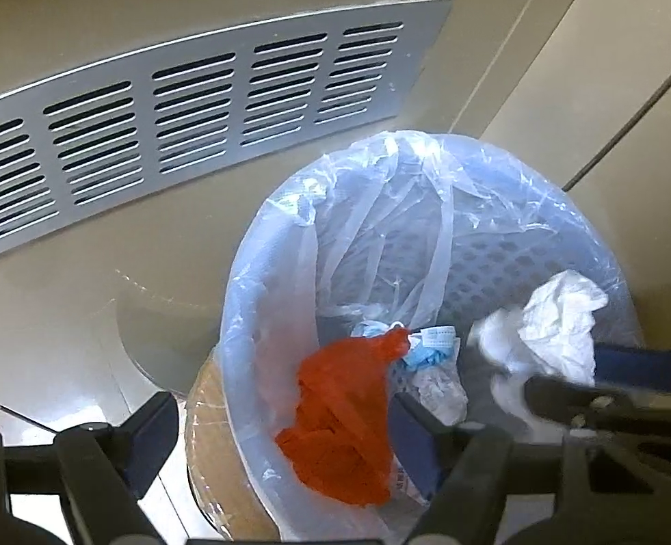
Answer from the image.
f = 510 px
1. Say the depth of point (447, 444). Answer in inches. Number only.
4.1
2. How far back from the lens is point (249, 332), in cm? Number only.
22.8
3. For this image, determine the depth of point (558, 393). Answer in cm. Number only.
20.3
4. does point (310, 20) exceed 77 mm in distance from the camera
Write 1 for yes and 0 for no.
1
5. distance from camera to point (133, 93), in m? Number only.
0.149
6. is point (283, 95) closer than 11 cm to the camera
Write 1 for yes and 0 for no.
0
